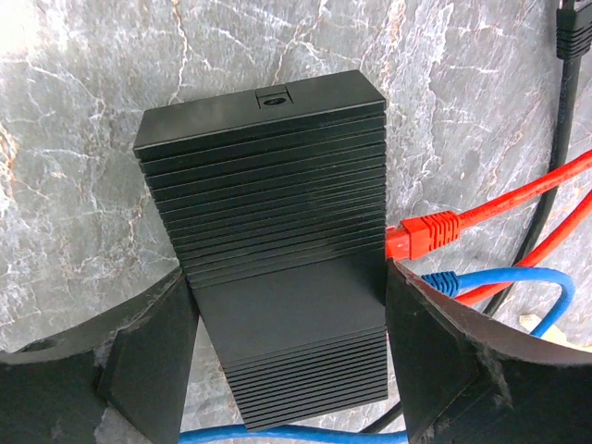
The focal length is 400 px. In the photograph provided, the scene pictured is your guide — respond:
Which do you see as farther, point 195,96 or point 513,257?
point 513,257

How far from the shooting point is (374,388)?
0.548ft

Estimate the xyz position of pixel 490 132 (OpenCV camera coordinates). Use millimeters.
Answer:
(90, -41, 184)

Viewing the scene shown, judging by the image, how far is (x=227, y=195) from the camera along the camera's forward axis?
0.364 ft

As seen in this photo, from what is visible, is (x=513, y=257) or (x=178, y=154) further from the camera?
(x=513, y=257)

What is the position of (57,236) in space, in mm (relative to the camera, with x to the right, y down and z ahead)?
(-76, 5, 127)

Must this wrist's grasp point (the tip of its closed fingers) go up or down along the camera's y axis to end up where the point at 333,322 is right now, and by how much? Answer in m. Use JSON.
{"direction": "down", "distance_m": 0.019}

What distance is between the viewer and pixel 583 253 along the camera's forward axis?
0.283m

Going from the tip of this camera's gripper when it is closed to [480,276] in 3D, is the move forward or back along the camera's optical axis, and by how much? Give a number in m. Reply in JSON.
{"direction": "forward", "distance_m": 0.020}

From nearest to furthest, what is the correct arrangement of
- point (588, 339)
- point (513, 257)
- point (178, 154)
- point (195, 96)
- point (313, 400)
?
point (178, 154) < point (195, 96) < point (313, 400) < point (513, 257) < point (588, 339)

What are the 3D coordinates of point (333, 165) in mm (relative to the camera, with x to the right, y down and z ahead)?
(11, -16, 113)

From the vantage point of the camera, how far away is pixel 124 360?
7.4 cm

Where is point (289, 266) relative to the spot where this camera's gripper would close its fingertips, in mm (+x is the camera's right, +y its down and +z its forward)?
(-1, -3, -21)

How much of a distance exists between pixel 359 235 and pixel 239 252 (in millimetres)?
38

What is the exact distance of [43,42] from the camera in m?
0.102

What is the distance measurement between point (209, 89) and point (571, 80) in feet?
0.540

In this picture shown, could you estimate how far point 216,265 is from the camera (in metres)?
0.123

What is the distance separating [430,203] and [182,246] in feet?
0.405

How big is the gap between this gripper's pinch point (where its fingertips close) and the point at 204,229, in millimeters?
45

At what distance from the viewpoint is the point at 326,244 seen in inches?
5.01

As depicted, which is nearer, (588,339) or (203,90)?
(203,90)

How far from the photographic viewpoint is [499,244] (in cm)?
23.3

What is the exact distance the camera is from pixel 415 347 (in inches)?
4.11

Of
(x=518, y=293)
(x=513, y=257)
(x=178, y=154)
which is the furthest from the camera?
(x=518, y=293)

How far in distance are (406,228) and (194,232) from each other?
8.0cm

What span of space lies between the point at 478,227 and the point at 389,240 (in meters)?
0.092

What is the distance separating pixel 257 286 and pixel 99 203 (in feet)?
0.188
